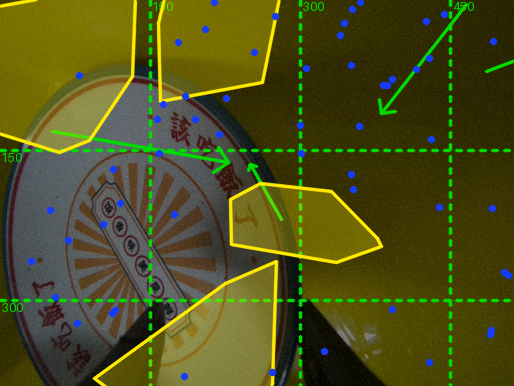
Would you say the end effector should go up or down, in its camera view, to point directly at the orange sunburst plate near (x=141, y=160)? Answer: Up from the camera's view.
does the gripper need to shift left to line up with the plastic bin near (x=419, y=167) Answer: no
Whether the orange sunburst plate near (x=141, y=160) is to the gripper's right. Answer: no
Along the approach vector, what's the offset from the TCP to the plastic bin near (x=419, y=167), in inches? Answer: The plastic bin near (x=419, y=167) is 1.4 inches ahead.
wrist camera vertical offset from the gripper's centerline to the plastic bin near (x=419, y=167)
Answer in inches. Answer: Shift 1.9 inches up to line up.
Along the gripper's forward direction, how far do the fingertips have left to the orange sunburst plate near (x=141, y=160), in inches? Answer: Something like 2.3 inches.
